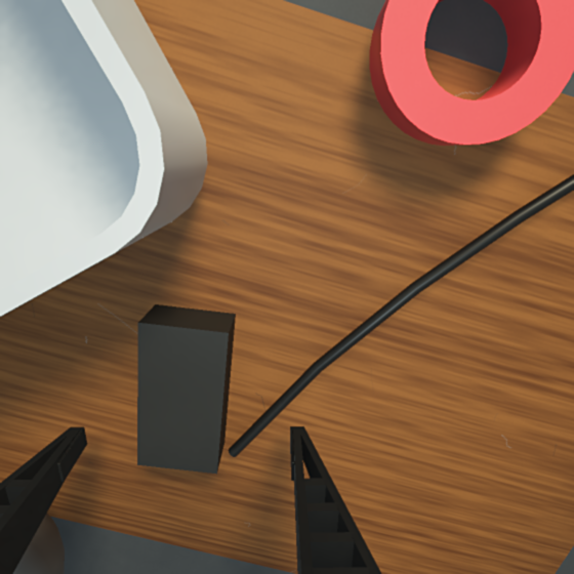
**Lateral offset, tool tip to point column 91, row 573, in m? Roughly is fine.**
0.06 m left, more or less.

**How far should you strafe to line up with the roll of tape located at column 516, row 86, in m? Roughly is fine.**
Roughly 0.10 m right.

**Give the two-axis move, ignoring depth, that centers the gripper on the block located at column 183, row 387. [m] Roughly is fine.**
The move is 0.00 m left and 0.02 m up.

**remaining TCP advance to point column 224, row 190, in m? Roughly is fine.**
Around 0.02 m forward.

**How much should the end effector move right or left, up or down, and forward or back to get to point column 319, row 197, in m? Roughly is fine.**
That's 0.05 m right, 0.09 m up and 0.02 m forward.

**camera to the roll of tape located at column 516, row 86 distance pls
[m] Roughly is fine.**
The depth is 0.12 m.

**Along the gripper's axis, how far is point column 91, row 573 ahead of the jaws, in m? Roughly is fine.**
I'd say 0.02 m.

